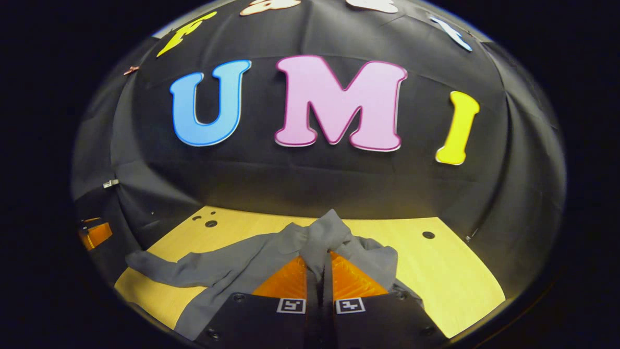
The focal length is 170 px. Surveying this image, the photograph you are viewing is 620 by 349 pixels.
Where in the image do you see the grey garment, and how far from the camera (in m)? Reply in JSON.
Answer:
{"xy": [254, 261], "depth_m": 0.396}

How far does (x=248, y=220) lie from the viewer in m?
0.61

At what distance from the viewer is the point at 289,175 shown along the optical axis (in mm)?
540

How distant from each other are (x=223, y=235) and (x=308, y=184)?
0.37 meters

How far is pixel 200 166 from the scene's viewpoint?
21.05 inches

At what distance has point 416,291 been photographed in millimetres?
263

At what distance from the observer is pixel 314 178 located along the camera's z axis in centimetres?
54.3

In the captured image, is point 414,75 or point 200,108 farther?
point 200,108

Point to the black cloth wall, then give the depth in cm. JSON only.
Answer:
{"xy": [317, 188], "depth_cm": 56.7}

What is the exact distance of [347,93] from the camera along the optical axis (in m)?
0.41

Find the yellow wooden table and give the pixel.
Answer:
(452, 282)

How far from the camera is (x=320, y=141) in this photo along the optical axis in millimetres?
476

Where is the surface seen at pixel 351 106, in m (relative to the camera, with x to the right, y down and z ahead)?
(0.113, -0.215, 0.422)

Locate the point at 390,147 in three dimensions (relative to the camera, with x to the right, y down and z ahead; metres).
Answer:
(0.245, -0.095, 0.465)

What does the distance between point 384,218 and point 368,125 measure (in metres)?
0.45

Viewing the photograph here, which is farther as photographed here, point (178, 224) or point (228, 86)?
point (178, 224)

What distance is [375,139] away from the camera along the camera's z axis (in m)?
0.46

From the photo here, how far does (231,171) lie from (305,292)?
0.55m

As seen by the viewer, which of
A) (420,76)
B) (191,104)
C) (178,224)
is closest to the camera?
(420,76)

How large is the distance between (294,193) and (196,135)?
42.2 cm
